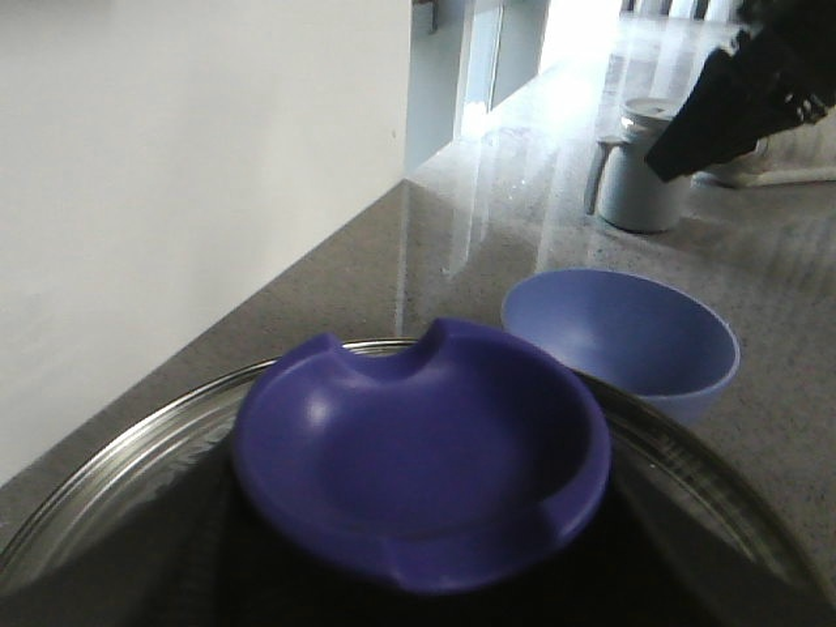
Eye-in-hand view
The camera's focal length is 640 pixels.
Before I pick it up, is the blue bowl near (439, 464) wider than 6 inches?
no

